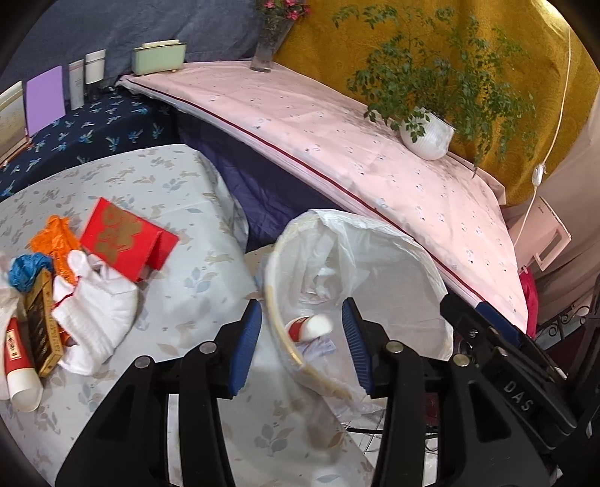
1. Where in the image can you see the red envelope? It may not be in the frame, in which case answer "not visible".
x=125, y=239
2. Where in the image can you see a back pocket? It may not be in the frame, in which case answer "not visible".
not visible
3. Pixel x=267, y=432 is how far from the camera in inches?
5.0 in.
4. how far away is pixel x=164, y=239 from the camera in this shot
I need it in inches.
7.7 in.
